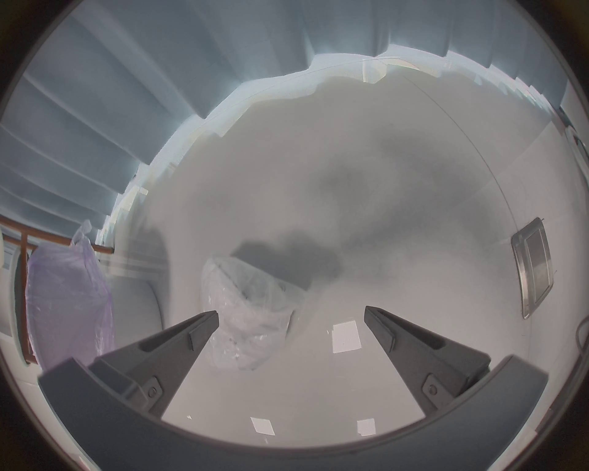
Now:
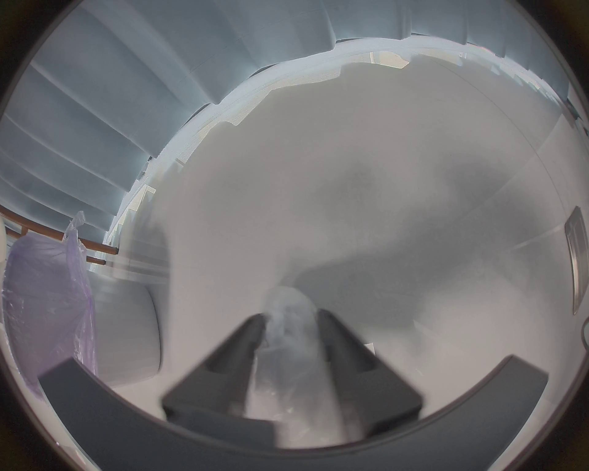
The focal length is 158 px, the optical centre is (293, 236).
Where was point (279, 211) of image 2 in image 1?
[253, 221]
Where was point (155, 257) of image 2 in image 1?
[154, 255]
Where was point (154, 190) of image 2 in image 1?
[146, 192]
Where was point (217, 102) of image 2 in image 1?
[203, 117]
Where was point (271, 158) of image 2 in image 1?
[249, 175]
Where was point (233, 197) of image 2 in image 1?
[219, 207]
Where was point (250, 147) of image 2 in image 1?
[233, 163]
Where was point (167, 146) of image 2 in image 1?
[159, 152]
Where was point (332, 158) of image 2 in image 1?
[293, 179]
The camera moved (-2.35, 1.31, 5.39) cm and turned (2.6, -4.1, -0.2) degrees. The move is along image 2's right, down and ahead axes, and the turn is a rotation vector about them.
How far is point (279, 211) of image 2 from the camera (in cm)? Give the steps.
Match in image 1: (253, 221)
Lens distortion: small
Without the rotation = (253, 221) rotated by (-2.6, 4.1, 0.2) degrees = (265, 228)
Parallax in y = 228 - 211 = 17 px
Pixels from centre = 228 - 236 = -8 px
Depth = (focal length * move down - pixels from centre * move ahead) / parallax = (158 * 1.31 - (-8) * 5.39) / 17 = (206.98 - (-43.12)) / 17 = 250.1 / 17 = 14.7 cm
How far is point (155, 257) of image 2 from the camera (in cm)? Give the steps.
Match in image 1: (154, 255)
Lens distortion: too large to triangulate
Depth by eye: about 21.9 cm
